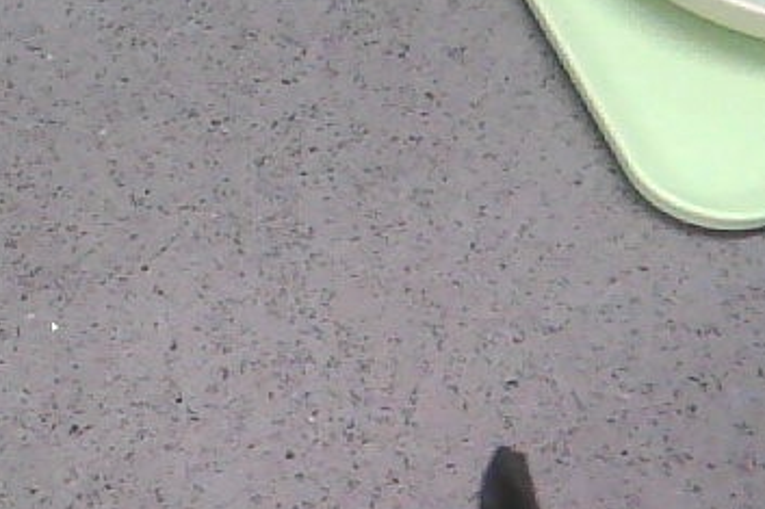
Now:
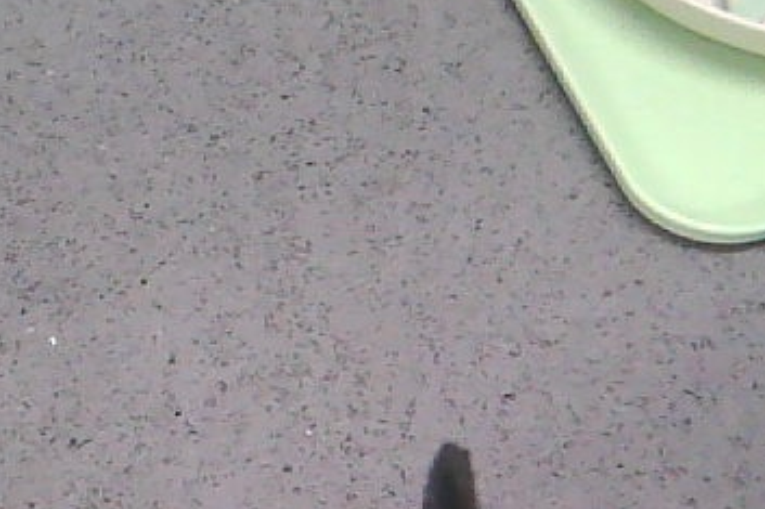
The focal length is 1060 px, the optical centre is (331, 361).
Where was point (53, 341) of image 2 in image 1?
[53, 327]
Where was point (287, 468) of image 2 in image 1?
[289, 455]
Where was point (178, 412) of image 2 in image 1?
[180, 399]
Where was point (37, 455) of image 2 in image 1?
[39, 442]
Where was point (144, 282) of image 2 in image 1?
[145, 268]
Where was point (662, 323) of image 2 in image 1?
[666, 310]
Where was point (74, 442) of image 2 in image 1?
[76, 429]
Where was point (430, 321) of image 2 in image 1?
[433, 308]
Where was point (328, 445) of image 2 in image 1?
[330, 431]
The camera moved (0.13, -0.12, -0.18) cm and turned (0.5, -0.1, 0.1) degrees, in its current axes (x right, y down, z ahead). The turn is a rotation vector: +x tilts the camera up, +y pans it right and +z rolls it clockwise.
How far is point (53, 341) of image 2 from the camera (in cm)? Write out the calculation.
In image 1: (53, 327)
Lens distortion: small
Corrected for the turn = (53, 327) rotated by (-0.5, 0.1, -0.1) degrees = (55, 337)
Parallax in y = 337 - 341 = -4 px, too small to triangulate
Estimated depth: about 34.9 cm
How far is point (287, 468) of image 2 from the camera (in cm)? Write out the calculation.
In image 1: (289, 455)
Lens distortion: small
Corrected for the turn = (289, 455) rotated by (-0.5, 0.1, -0.1) degrees = (291, 464)
Parallax in x = 291 - 287 = 4 px, too small to triangulate
Estimated depth: about 32.2 cm
